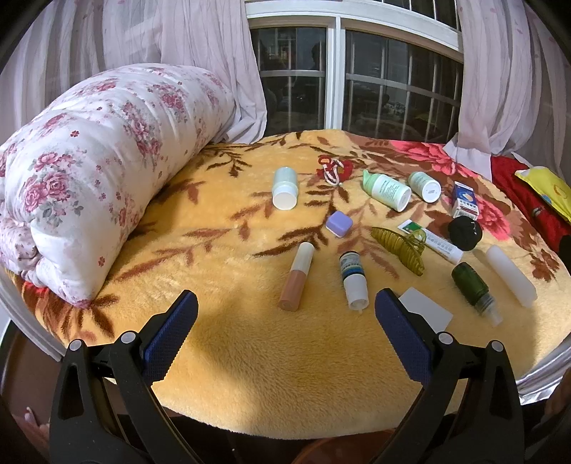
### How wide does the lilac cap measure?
Maybe 3.1 cm.

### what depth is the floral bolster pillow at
About 19.1 cm.

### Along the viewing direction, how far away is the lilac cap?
29.2 cm.

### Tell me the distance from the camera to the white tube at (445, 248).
Looks like 24.9 cm.

